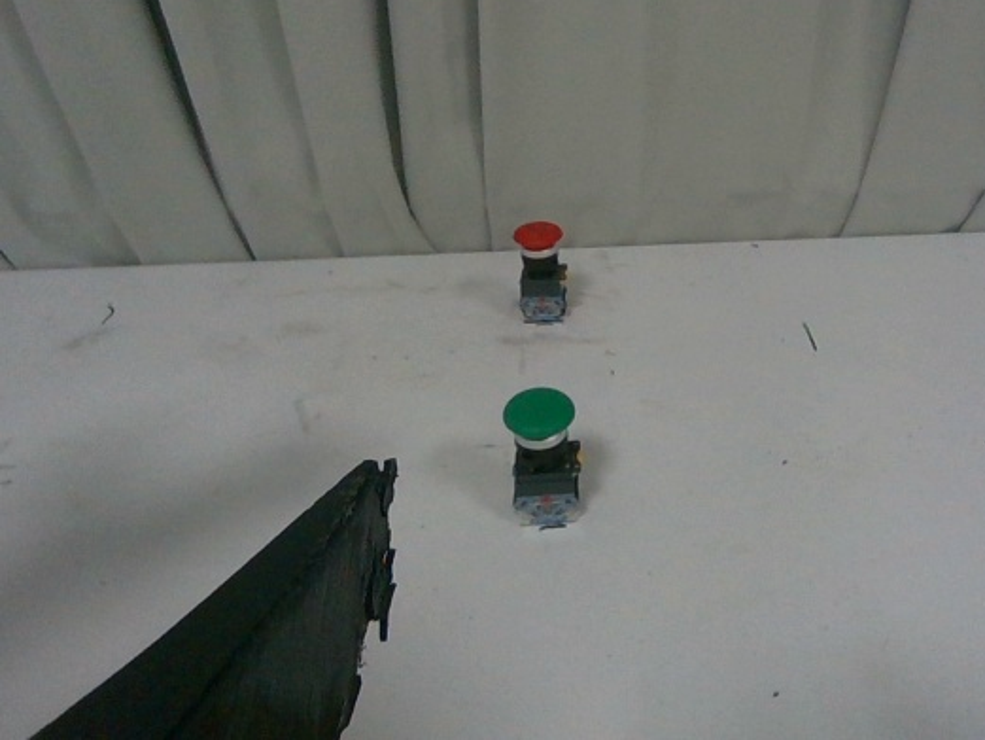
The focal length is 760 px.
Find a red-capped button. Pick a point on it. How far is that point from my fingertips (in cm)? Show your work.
Where the fingertips would meet: pixel (665, 463), depth ≈ 10.0 cm
Red-capped button: pixel (535, 237), depth ≈ 58.2 cm
Forward = object depth - fingertip depth = 58.2 - 10.0 = 48.2 cm
Right of the fingertips ≈ -6.2 cm
Down from the fingertips ≈ -6.6 cm
Total distance = sqrt(forward^2 + right^2 + down^2) = sqrt(48.2^2 + (-6.2)^2 + (-6.6)^2) = 49.0 cm
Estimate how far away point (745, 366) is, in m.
0.55
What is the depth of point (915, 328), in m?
0.59
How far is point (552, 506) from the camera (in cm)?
41.7
